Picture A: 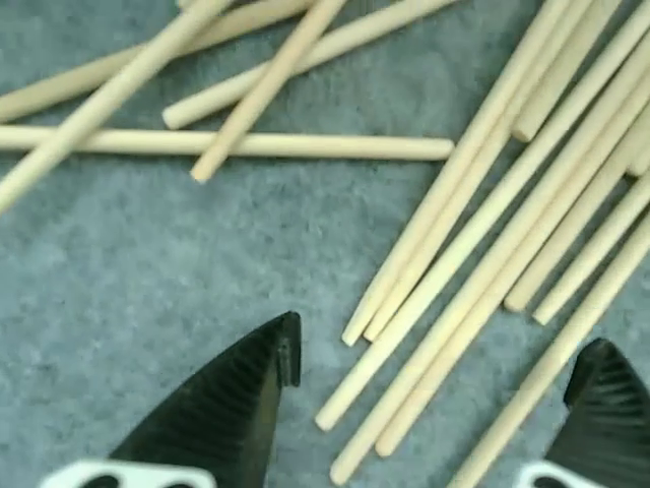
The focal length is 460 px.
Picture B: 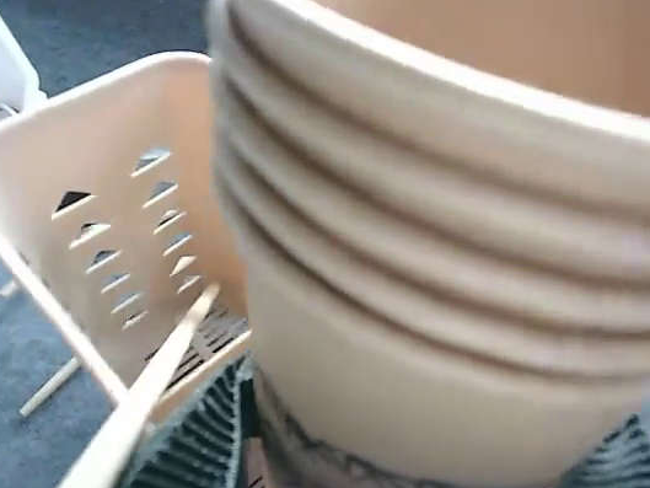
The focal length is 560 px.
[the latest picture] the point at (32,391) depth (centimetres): 26.3
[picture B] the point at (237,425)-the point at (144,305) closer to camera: point at (237,425)
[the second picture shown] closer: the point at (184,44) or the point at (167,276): point at (167,276)
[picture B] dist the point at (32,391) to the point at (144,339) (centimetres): 5.3
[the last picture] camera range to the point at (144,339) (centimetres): 27.8
